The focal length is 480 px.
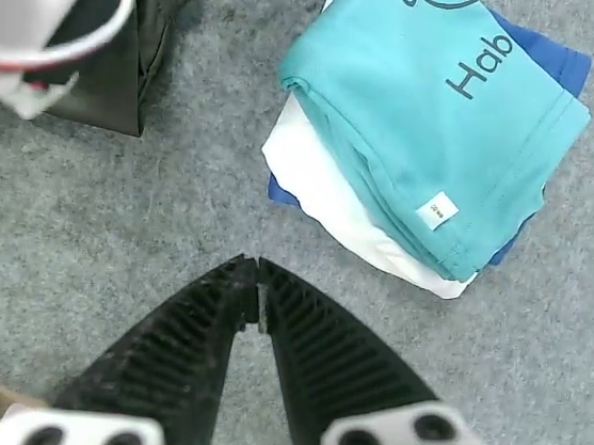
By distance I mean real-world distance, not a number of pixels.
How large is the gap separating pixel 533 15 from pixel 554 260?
172mm

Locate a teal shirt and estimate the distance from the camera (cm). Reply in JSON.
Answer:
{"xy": [430, 107], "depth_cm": 25.2}

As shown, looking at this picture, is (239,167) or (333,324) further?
(239,167)

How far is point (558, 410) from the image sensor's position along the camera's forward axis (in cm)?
38.1

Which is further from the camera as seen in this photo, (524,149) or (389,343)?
(389,343)

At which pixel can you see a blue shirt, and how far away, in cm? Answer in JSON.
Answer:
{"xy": [563, 64], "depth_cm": 30.3}

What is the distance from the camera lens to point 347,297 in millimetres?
317

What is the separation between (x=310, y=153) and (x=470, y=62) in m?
0.104

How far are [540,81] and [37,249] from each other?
0.963 ft

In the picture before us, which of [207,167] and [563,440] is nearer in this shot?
[207,167]

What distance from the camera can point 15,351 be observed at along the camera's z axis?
0.267 meters

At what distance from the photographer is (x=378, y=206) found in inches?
10.03

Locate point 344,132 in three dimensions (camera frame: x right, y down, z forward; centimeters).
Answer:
(2.2, -4.2, 22.5)

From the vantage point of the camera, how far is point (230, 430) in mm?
309

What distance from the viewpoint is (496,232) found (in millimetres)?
276

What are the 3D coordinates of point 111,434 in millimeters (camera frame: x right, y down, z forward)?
(-28, 32, 74)

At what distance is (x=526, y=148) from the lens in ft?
0.904

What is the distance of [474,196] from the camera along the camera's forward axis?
26.8cm

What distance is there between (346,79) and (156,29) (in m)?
0.104

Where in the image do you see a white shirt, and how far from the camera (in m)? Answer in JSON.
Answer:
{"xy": [324, 197], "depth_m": 0.253}
